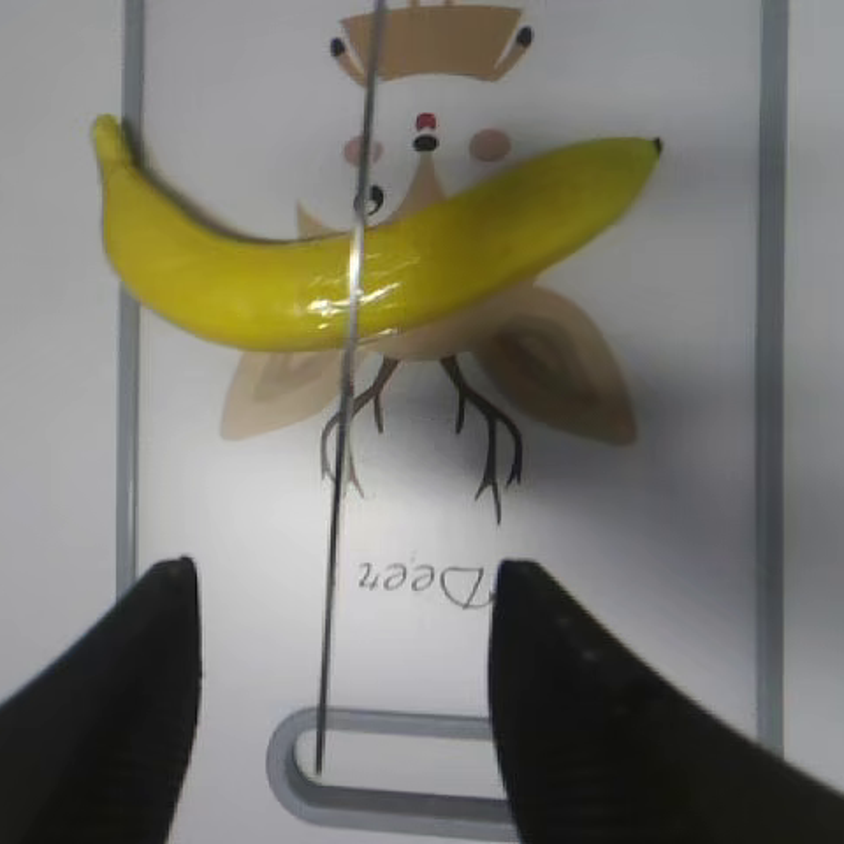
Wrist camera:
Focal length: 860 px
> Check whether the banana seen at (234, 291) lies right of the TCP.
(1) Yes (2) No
(2) No
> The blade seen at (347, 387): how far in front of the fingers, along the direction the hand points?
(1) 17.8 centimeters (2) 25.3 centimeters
(1) 17.8 centimeters
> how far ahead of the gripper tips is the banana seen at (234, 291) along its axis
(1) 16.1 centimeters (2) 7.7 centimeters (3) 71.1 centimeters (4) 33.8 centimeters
(1) 16.1 centimeters
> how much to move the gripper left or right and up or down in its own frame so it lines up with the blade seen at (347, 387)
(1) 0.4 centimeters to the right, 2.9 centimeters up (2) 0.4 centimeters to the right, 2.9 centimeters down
(2) 0.4 centimeters to the right, 2.9 centimeters down
